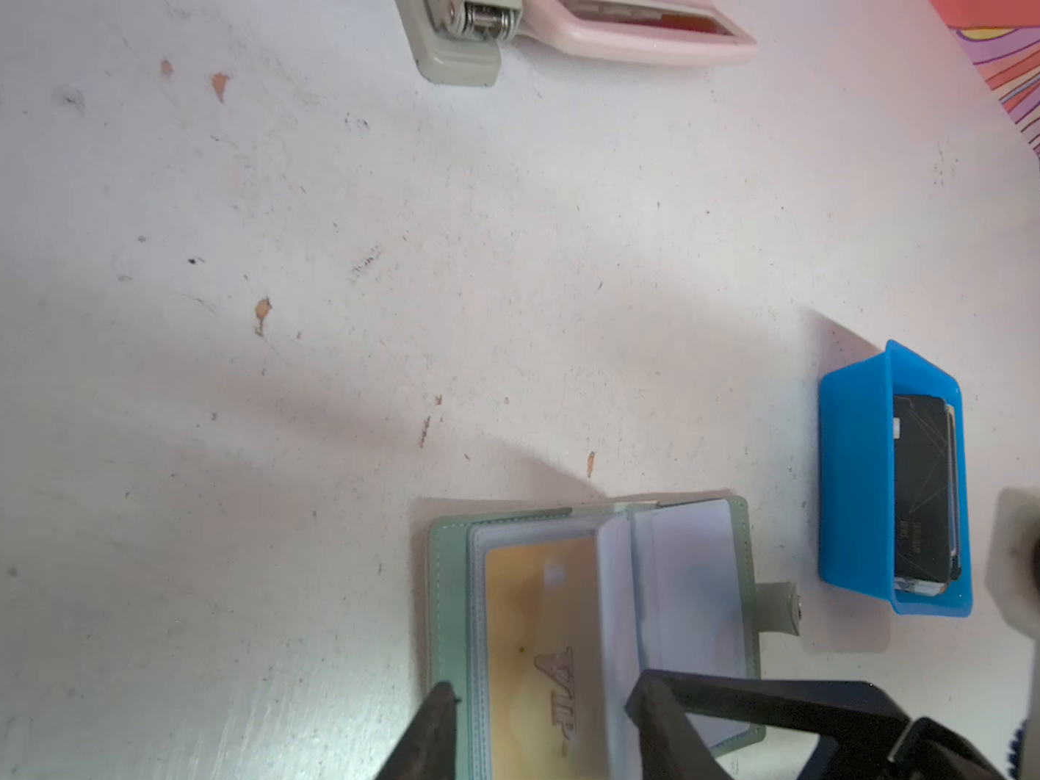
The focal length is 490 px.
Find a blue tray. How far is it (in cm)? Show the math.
Location: (855, 490)
Edge pixels: (819, 479), (967, 479)
Apparent span = 967 - 819 = 148 px
Physical span ~ 8.1 cm
Depth = focal length * physical span / apparent span = 490 * 8.1 / 148 = 26.8 cm
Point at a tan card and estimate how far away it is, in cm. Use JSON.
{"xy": [543, 611], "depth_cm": 16.6}
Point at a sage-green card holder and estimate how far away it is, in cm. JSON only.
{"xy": [447, 611], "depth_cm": 15.2}
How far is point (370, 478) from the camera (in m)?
0.15
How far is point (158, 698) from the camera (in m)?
0.12
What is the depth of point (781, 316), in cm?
28.0
